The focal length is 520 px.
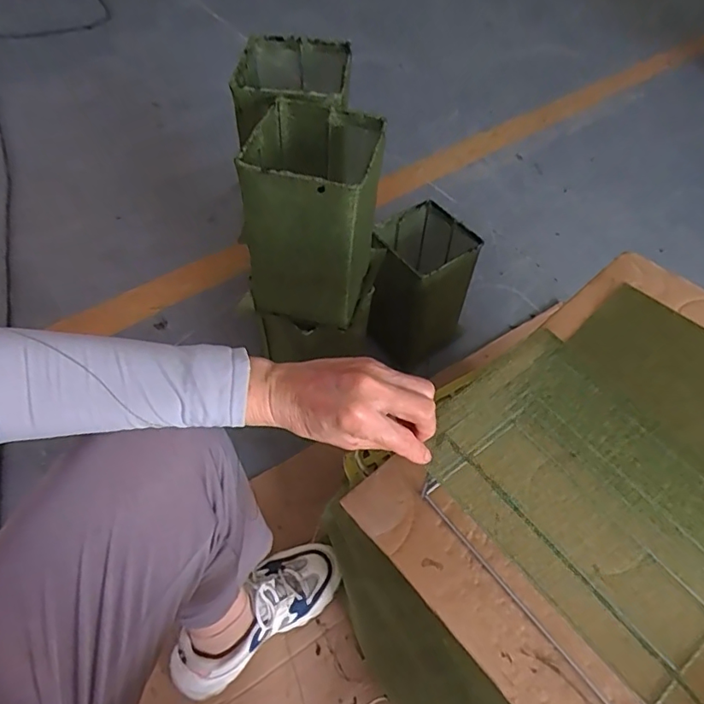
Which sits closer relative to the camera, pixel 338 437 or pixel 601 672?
pixel 338 437

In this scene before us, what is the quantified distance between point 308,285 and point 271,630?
44.6 centimetres

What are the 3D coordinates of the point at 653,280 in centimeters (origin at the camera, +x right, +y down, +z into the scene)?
(40.2, -9.5, 69.1)

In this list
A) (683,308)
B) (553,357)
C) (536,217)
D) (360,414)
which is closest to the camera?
(360,414)

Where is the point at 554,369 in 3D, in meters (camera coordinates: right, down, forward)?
(0.162, 0.014, 0.414)

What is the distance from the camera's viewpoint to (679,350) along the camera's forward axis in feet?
2.034

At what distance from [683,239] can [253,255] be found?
1.092 metres

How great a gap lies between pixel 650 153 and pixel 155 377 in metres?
1.537

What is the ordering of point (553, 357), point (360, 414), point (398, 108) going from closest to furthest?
point (360, 414) → point (553, 357) → point (398, 108)

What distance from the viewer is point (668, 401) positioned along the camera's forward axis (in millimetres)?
576

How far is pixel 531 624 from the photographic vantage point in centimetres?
44.9

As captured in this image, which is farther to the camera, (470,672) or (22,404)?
(470,672)

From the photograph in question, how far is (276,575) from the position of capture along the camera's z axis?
70.4cm

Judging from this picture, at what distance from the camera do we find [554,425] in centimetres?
38.8

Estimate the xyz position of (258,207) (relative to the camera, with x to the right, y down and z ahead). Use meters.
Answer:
(-0.110, -0.170, 0.606)

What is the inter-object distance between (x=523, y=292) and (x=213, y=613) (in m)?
0.917

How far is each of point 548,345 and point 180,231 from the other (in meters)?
1.065

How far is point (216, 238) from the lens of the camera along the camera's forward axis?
52.01 inches

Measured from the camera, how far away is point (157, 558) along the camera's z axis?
37.7 centimetres

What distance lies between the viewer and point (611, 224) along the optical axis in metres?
1.268

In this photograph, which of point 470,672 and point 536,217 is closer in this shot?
point 470,672

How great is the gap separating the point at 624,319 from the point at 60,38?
1933 mm

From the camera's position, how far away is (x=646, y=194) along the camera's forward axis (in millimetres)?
1327
